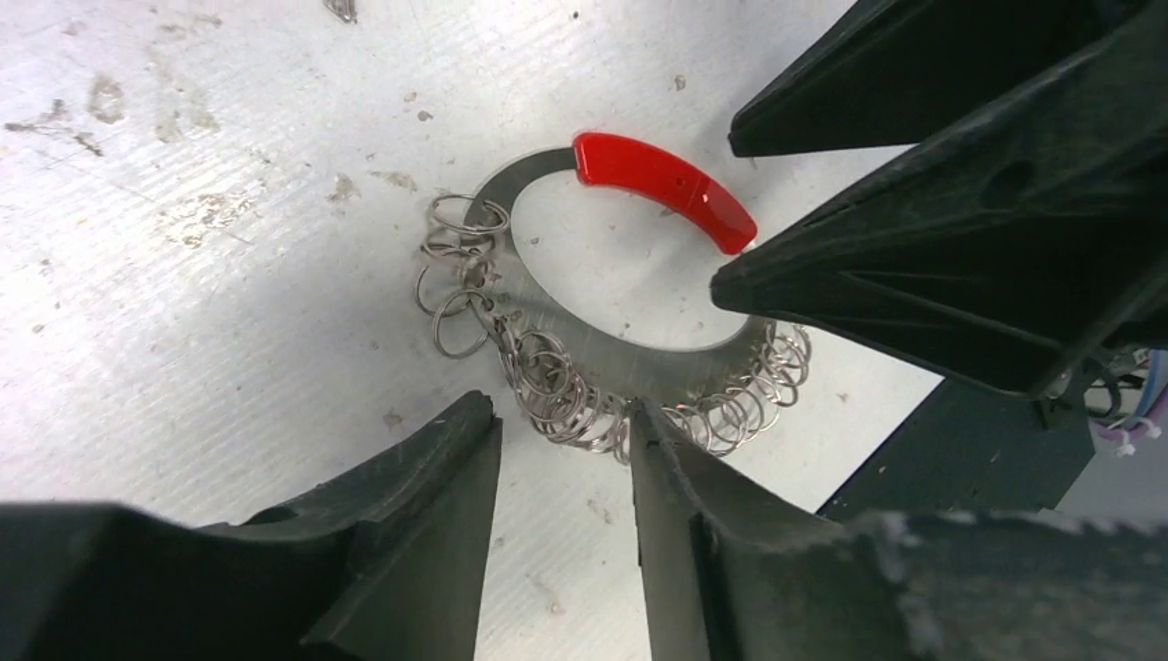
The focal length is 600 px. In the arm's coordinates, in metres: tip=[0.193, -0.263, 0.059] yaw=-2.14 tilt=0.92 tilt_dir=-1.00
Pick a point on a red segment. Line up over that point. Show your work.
Red segment: pixel (626, 164)
Going straight down, the gripper lands at: (493, 379)
Gap right in the picture ≈ 0.046 m
Gap up in the picture ≈ 0.072 m
Picture right, in the arm's axes = (cos(yaw), sin(yaw)) = (cos(-2.14), sin(-2.14)) = (-0.539, -0.842)
Picture up, in the arm's axes = (-sin(yaw), cos(yaw)) = (0.842, -0.539)
Move = gap right × picture right + gap up × picture up = 0.046 × (-0.539, -0.842) + 0.072 × (0.842, -0.539) = (0.036, -0.078) m
Target = tip + move = (0.193, -0.263) + (0.036, -0.078) = (0.229, -0.341) m
Length of the move = √(0.036² + (-0.078)²) = 0.086 m
Lined up before moving (within 0.02 m)? 0.086 ≥ 0.02, so no
